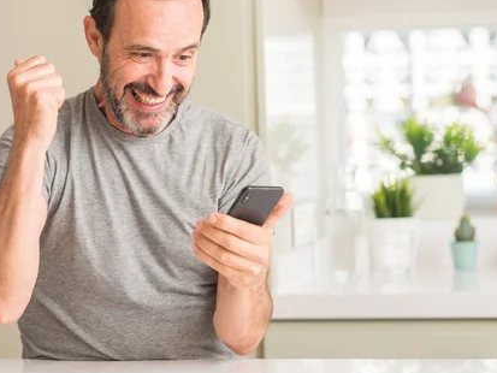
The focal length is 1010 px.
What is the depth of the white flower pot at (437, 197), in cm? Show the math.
Endpoints: (412, 197), (464, 197)
True span ≈ 14.5 cm
Span in the image = 464 − 412 = 52 px
Distance from the camera = focal length × true span / span in the image = 1010 × 14.5 / 52 = 281.6 cm
